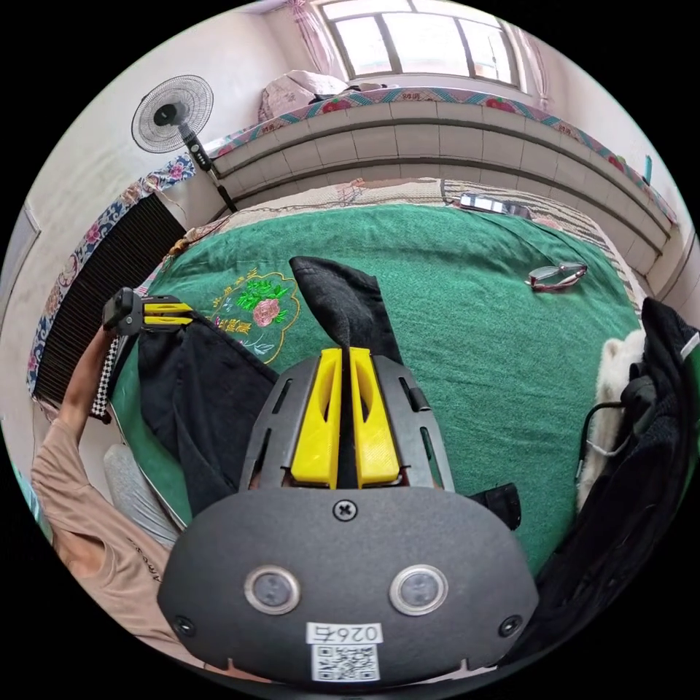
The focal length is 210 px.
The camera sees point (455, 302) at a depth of 26.9 cm.
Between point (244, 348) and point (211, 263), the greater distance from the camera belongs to point (211, 263).
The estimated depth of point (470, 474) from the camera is 18.2 cm.
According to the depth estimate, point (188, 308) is 41.3 cm from the camera.
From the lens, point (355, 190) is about 50.5 cm away.
